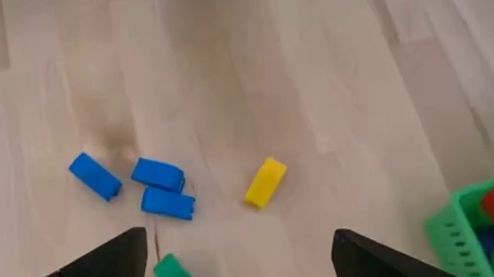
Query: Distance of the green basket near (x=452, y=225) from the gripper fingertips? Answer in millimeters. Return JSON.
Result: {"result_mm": 210}
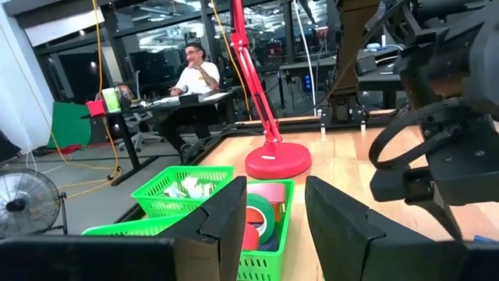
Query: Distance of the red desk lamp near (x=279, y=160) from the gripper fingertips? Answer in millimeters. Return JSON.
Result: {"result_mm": 435}
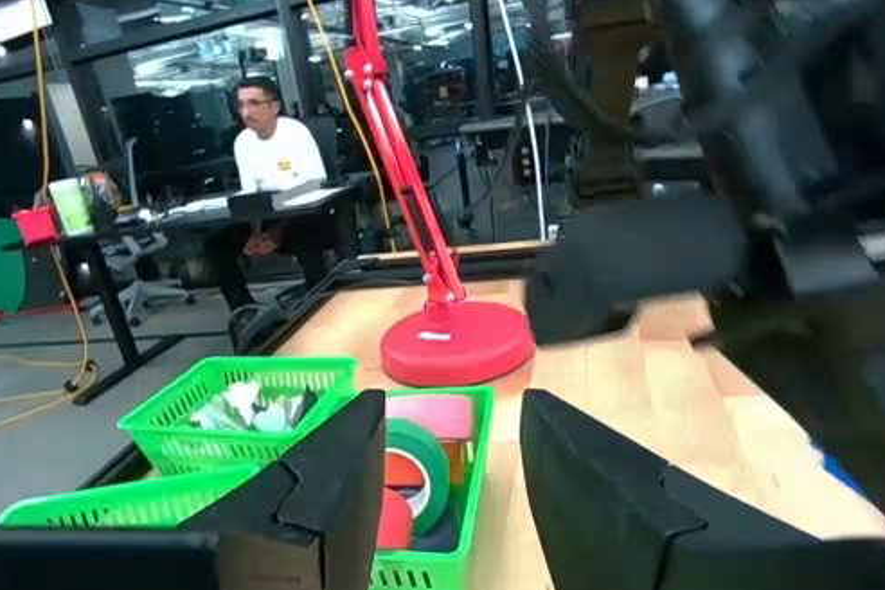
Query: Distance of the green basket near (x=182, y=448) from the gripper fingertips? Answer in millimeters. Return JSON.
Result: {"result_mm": 359}
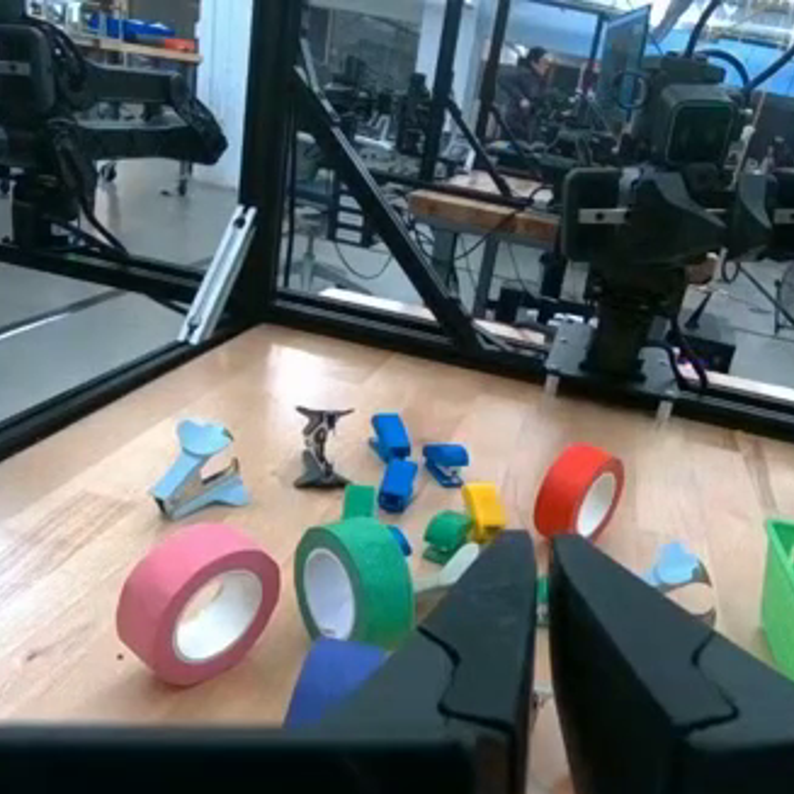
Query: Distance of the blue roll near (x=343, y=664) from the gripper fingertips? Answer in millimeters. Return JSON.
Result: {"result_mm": 171}
